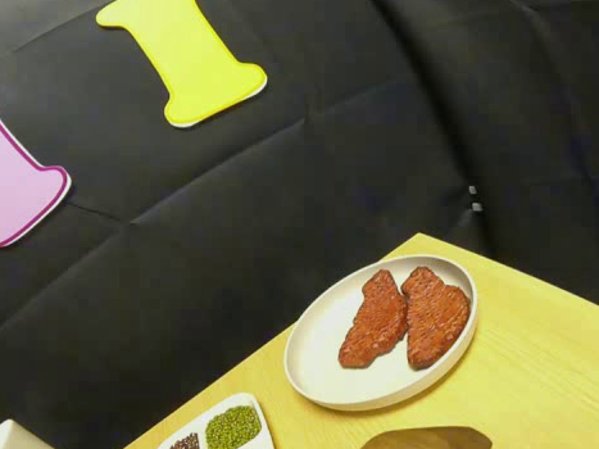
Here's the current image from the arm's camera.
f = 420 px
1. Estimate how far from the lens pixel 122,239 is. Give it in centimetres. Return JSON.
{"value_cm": 54.1}
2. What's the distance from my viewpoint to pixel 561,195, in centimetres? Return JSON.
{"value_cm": 62.7}
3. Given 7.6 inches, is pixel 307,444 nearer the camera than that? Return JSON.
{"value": false}
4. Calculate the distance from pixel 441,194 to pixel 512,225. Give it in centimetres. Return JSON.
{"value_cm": 16.1}
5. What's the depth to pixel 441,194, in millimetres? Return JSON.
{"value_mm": 755}
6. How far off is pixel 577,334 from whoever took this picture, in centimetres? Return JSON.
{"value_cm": 25.7}
